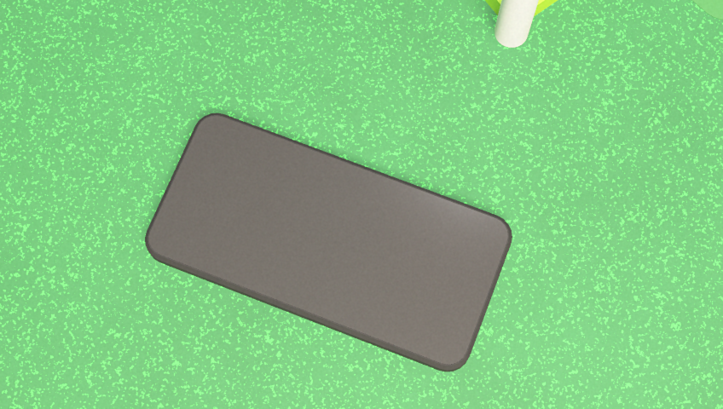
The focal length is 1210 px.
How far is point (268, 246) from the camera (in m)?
0.504
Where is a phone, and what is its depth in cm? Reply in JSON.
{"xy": [330, 241], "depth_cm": 50.5}
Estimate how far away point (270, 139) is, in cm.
51.8
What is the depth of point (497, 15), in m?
0.544
